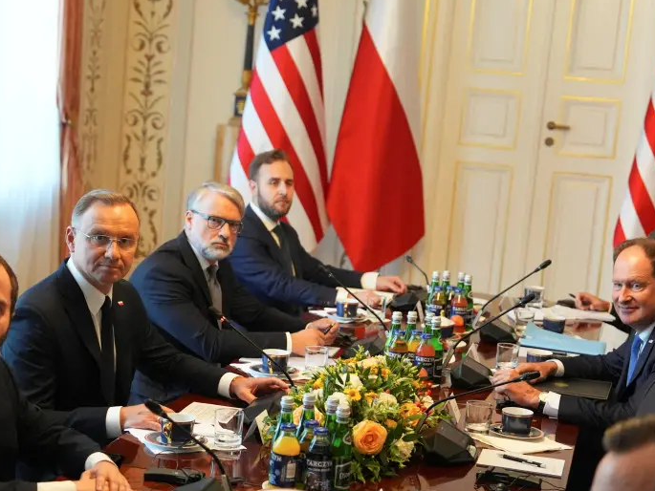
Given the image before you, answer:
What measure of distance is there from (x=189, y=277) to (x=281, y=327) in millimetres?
760

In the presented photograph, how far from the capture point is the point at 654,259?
154 inches

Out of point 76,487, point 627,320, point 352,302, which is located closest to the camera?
point 76,487

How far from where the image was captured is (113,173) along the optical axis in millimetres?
8254

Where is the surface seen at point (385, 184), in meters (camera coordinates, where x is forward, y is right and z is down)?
(7.58, 0.38, -0.39)

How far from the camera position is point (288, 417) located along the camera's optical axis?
2.63 m

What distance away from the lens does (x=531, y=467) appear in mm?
2986

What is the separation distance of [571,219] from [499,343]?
3593 mm

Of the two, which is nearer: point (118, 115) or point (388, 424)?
point (388, 424)

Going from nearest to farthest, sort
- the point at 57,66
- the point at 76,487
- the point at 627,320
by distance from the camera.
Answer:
the point at 76,487, the point at 627,320, the point at 57,66

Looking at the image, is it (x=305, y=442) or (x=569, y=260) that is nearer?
(x=305, y=442)

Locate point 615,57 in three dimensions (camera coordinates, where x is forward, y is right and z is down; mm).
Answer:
(7684, 1870, -1220)

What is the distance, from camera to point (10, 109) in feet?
22.3

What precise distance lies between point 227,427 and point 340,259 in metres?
4.92

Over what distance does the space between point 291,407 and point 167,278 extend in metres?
1.90

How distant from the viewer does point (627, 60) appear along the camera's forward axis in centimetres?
767

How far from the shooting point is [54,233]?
7.37m

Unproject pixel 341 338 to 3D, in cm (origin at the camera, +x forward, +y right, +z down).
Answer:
(457, 6, 37)

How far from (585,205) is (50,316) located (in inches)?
199

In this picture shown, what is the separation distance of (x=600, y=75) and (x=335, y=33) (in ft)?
5.81

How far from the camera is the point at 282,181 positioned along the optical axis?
5777 millimetres

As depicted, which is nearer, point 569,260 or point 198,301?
point 198,301

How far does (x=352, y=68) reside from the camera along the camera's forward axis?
784cm
